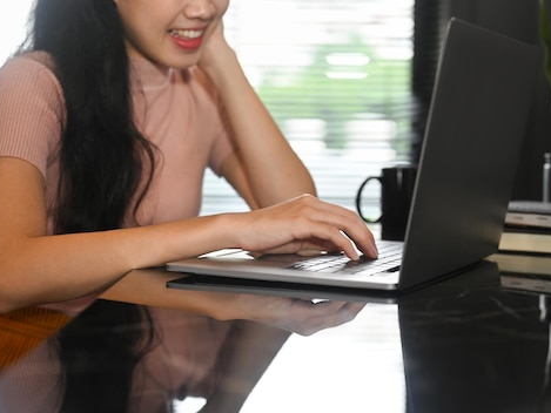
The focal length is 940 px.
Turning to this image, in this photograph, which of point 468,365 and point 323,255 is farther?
point 323,255

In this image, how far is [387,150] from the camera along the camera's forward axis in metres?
3.00

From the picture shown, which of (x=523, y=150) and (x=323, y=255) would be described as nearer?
(x=323, y=255)

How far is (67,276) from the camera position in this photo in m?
1.12

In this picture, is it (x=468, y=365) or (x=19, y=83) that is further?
(x=19, y=83)

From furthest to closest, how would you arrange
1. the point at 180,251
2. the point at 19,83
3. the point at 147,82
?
the point at 147,82, the point at 19,83, the point at 180,251

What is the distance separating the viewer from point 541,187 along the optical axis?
8.54 feet

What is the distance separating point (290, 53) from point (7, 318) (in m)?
1.91

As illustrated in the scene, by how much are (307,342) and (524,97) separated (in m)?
0.60

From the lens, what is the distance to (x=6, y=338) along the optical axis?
1.10 meters

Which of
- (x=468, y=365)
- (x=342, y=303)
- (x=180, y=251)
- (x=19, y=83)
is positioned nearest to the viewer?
(x=468, y=365)

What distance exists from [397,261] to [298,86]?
1912mm

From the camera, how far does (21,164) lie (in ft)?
4.18

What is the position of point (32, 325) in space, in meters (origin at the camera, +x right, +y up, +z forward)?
(-0.30, -0.15, 1.18)

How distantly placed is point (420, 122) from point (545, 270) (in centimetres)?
168

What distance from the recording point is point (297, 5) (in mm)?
2964

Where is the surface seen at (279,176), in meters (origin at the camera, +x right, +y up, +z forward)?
(0.01, 0.05, 1.71)

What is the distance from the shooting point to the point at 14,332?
1124 mm

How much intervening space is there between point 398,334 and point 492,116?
1.28 feet

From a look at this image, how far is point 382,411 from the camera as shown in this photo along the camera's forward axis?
539 mm

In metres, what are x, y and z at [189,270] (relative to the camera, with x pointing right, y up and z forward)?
(-0.10, -0.07, 1.08)

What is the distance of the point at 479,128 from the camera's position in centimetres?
102

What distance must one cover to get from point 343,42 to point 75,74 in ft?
5.40
